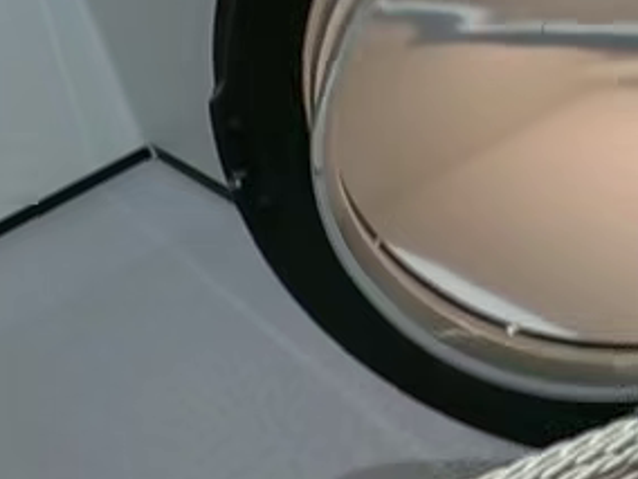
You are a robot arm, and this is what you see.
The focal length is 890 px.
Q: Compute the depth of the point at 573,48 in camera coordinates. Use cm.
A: 40.2 centimetres.
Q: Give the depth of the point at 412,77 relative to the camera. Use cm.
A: 42.8 centimetres.
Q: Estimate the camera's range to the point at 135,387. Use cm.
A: 112.2 centimetres.
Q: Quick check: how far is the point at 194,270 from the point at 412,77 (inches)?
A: 38.2 inches.
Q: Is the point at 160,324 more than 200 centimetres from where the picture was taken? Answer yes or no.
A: No.
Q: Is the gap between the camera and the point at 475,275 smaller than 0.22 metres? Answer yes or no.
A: No.
